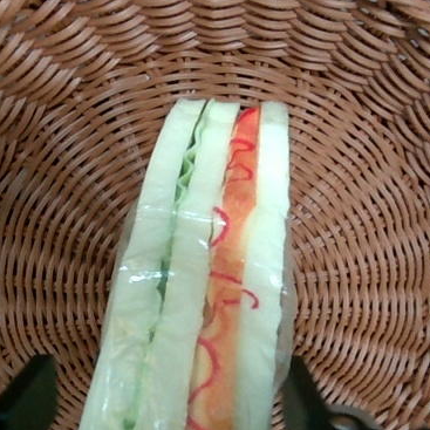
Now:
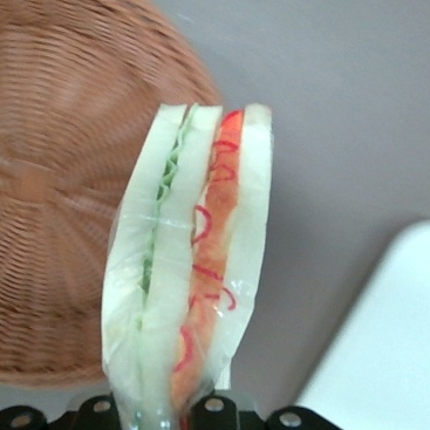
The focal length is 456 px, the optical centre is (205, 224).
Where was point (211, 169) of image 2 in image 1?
moved
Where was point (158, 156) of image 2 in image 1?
moved
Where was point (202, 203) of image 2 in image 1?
moved
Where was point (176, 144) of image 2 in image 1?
moved
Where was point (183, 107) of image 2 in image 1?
moved
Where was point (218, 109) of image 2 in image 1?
moved
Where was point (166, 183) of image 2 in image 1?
moved
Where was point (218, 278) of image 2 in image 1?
moved
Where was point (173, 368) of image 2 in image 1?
moved
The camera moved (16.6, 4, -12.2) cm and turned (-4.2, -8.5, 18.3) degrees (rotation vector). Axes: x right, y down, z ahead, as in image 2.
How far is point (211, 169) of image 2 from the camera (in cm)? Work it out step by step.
In image 1: it moved, so can't triangulate
Depth ≈ 15.2 cm
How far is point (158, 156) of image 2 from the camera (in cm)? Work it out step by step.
In image 1: it moved, so can't triangulate
Depth ≈ 15.7 cm
